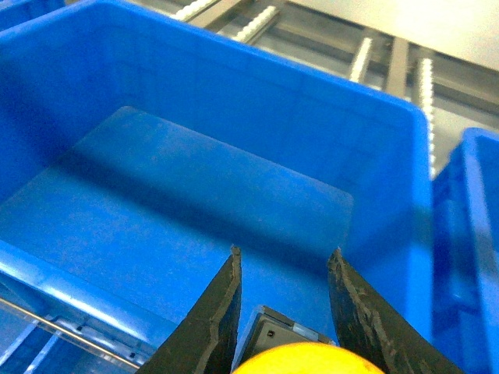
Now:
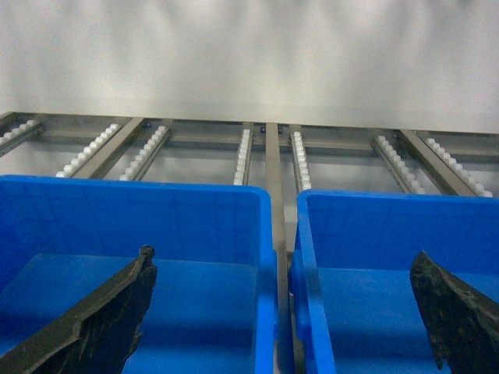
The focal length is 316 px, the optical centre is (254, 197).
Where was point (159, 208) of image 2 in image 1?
[277, 93]
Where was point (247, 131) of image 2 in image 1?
[368, 40]
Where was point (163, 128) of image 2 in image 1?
[273, 8]
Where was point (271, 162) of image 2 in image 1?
[394, 86]
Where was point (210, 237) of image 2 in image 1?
[321, 148]
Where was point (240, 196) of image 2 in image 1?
[386, 109]
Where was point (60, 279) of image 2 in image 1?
[144, 140]
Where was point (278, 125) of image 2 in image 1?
[408, 44]
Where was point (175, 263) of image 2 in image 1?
[267, 164]
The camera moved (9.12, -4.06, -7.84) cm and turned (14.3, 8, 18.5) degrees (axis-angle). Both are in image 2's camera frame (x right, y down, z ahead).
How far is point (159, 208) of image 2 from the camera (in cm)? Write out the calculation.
In image 1: (277, 93)
Lens distortion: small
Corrected for the turn = (277, 93) rotated by (-14.3, -8, -18.5) degrees = (213, 179)
Disparity in x = 213 − 159 = 54 px
Pixels from centre = 213 − 254 = -41 px
Depth = (focal length × move right − pixels from centre × move ahead) / disparity = (316 × 9.12 − (-41) × (-7.84)) / 54 = (2881.92 − 321.44) / 54 = 2560.48 / 54 = 47.4 cm
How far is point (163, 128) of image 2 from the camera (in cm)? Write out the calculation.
In image 1: (273, 8)
Lens distortion: small
Corrected for the turn = (273, 8) rotated by (-14.3, -8, -18.5) degrees = (186, 110)
Disparity in x = 186 − 163 = 23 px
Pixels from centre = 186 − 254 = -68 px
Depth = (focal length × move right − pixels from centre × move ahead) / disparity = (316 × 9.12 − (-68) × (-7.84)) / 23 = (2881.92 − 533.12) / 23 = 2348.8 / 23 = 102.1 cm
